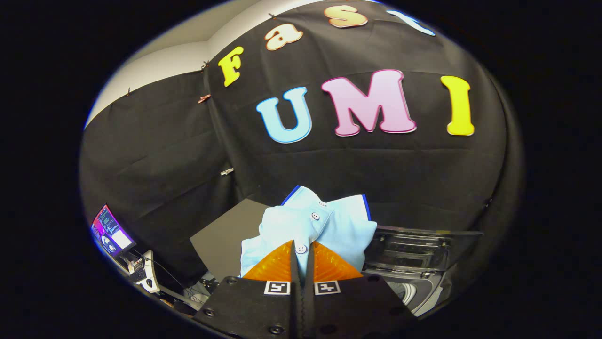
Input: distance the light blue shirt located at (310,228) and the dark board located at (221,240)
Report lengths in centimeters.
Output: I'd say 39.4 centimeters.
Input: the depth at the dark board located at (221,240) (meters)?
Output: That's 0.384 meters.
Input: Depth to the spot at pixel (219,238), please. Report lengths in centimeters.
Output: 39.1 centimeters, roughly.
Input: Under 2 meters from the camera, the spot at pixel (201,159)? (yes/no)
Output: yes
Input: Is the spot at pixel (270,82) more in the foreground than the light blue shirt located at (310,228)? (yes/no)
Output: no
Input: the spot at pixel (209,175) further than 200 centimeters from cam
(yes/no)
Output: no
